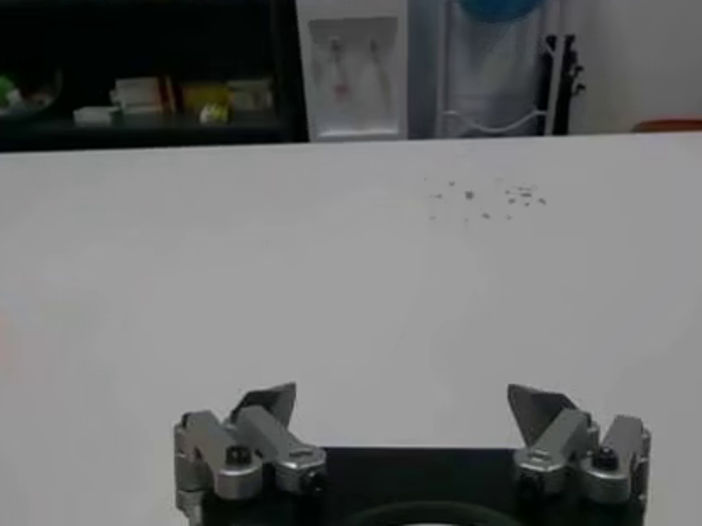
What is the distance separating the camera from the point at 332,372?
35.0 cm

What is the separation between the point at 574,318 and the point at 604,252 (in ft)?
0.315

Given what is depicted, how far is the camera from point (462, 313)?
39.2 cm

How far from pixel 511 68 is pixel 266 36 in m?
0.827

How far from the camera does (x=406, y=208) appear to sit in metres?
0.531

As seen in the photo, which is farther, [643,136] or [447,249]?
[643,136]

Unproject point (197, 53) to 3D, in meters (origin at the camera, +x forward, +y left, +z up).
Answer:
(1.923, 0.519, 0.710)

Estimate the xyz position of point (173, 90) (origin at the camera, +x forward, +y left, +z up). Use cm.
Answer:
(190.6, 59.3, 57.7)

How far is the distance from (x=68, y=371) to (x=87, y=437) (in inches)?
2.55

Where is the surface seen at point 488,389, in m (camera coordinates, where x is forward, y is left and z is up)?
(0.330, -0.082, -0.076)

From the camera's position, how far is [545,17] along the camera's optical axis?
5.750ft

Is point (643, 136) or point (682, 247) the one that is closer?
point (682, 247)

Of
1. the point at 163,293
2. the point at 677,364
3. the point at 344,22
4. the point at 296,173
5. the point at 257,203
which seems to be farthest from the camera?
the point at 344,22

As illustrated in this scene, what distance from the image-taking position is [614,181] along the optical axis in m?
0.556

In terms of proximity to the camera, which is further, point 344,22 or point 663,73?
point 663,73

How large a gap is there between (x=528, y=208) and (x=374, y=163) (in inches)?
7.32

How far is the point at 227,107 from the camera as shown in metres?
1.840

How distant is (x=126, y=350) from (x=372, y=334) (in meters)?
0.166

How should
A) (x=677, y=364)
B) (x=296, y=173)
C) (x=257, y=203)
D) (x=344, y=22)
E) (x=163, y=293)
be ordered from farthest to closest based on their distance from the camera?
(x=344, y=22) → (x=296, y=173) → (x=257, y=203) → (x=163, y=293) → (x=677, y=364)

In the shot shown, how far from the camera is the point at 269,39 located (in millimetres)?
1876

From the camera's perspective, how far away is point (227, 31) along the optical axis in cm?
187.6

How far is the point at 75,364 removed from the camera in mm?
371

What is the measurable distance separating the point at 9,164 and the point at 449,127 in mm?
1417
